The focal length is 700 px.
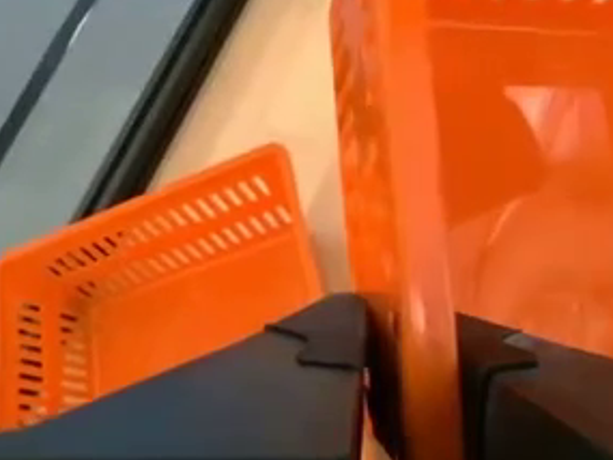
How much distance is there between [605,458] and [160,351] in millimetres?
308

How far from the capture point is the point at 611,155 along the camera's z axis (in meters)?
0.22

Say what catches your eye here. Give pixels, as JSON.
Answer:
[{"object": "orange basket", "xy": [390, 250]}]

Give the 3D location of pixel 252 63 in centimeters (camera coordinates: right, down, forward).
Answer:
(-3.1, -9.5, 39.3)

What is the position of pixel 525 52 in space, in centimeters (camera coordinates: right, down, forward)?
(7.1, -5.7, 22.3)

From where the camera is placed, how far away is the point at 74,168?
67.46 inches

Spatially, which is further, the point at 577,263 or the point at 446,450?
the point at 577,263

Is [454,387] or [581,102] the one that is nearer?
[454,387]

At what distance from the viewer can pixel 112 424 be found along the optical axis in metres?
0.05

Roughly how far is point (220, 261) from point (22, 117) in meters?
1.72

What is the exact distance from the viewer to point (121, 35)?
6.077ft

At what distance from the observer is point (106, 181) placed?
0.37 meters

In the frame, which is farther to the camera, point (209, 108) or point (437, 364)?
point (209, 108)

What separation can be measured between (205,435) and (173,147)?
13.91 inches

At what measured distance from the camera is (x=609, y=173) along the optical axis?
0.22 m

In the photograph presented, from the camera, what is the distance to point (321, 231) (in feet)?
1.10

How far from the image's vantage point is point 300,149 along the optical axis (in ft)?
1.18

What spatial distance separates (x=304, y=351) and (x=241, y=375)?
10 millimetres
